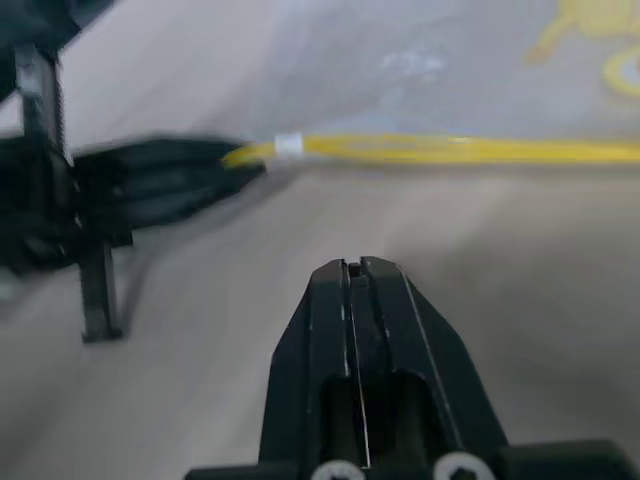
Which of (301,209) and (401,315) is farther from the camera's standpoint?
(301,209)

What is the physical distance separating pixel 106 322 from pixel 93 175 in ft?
0.195

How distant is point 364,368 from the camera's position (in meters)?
0.063

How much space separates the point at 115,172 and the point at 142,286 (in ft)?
0.158

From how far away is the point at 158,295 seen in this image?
157mm

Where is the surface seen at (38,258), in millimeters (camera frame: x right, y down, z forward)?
(-111, 7, 154)

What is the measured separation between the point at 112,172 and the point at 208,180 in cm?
4.0

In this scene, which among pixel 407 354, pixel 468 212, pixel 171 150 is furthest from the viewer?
pixel 171 150

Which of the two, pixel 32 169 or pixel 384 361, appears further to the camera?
pixel 32 169

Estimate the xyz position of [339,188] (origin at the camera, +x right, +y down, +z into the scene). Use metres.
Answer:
(0.008, -0.018, 0.140)

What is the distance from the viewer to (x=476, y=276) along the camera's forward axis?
0.102m

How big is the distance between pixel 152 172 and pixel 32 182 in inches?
1.61

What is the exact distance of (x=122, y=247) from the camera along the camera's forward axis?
0.178 m

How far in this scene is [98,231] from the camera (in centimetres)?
16.0

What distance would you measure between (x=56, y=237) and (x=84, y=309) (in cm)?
3.0

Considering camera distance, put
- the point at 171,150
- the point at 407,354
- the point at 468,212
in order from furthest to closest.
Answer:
the point at 171,150
the point at 468,212
the point at 407,354

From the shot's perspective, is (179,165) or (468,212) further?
(179,165)

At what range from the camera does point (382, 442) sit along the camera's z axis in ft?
0.202

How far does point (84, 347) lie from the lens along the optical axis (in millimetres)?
159

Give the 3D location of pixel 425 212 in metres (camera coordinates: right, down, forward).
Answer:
(0.033, -0.008, 0.119)

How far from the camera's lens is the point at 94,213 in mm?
158

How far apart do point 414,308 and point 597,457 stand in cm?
3.1

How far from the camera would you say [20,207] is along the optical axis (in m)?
0.136
